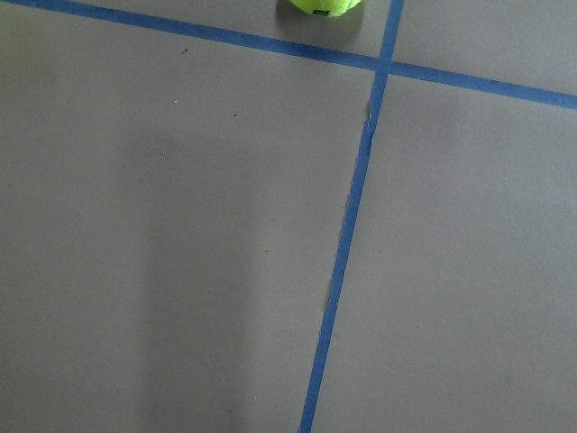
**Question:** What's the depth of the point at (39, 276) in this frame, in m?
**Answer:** ~0.360 meters

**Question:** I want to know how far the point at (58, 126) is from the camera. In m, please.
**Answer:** ~0.347 meters

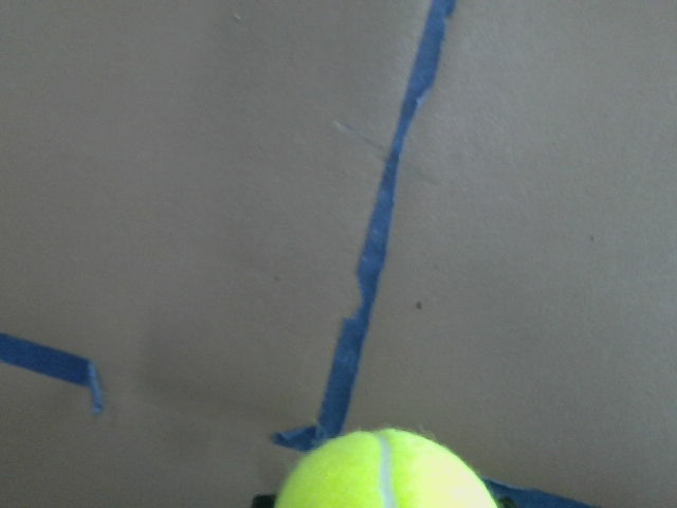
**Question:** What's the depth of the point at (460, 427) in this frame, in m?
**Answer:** ~0.181 meters

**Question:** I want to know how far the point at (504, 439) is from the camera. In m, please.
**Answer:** ~0.181 meters

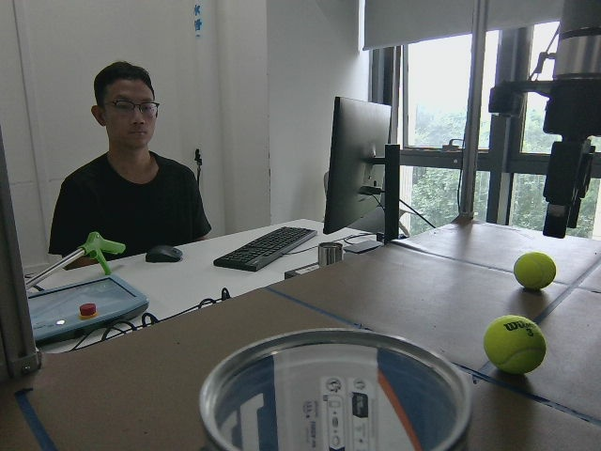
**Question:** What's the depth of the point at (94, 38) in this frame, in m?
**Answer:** ~2.309 meters

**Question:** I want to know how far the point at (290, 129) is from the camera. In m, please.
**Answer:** ~2.502 meters

